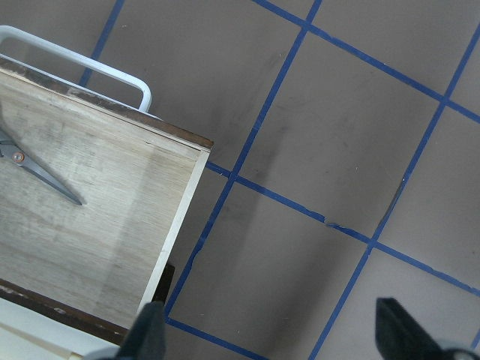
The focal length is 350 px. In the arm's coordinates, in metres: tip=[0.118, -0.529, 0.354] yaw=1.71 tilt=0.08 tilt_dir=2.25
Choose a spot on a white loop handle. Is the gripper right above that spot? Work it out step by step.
White loop handle: pixel (7, 31)
Going straight down, the gripper lands at: (233, 207)
Offset right in the picture ~ -0.226 m
Offset up in the picture ~ 0.198 m
Picture right, in the arm's axes = (cos(yaw), sin(yaw)) = (cos(1.71), sin(1.71)) = (-0.139, 0.990)
Picture up, in the arm's axes = (-sin(yaw), cos(yaw)) = (-0.990, -0.139)
Move = offset right * picture right + offset up * picture up = -0.226 * (-0.139, 0.990) + 0.198 * (-0.990, -0.139) = (-0.165, -0.251) m
Goal = tip + move = (0.118, -0.529) + (-0.165, -0.251) = (-0.047, -0.780) m
Length of the move = sqrt((-0.165)**2 + (-0.251)**2) = 0.300 m
Lined up (within 0.02 m)? 0.300 >= 0.02, so no
